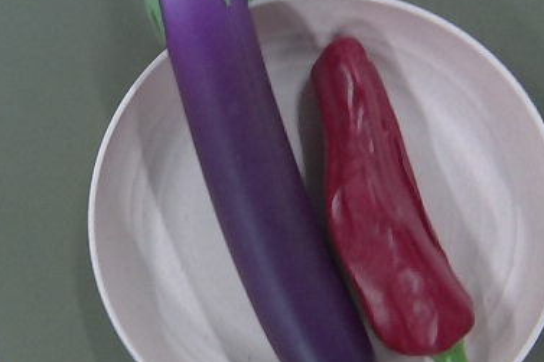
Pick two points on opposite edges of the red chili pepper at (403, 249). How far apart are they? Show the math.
Physical span ≈ 3.9 cm
Edges: (349, 275), (435, 235)
Apparent span = √((435 − 349)² + (275 − 235)²) = 95 px
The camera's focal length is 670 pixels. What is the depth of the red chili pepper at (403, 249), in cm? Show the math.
Distance = focal length × physical span / apparent span = 670 × 3.9 / 95 = 27.5 cm
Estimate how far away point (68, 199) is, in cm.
32.5
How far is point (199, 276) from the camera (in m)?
0.313
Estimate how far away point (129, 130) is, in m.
0.296
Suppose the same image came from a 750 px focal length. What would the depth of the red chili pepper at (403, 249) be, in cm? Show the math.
Distance = focal length × physical span / apparent span = 750 × 3.9 / 95 = 30.8 cm
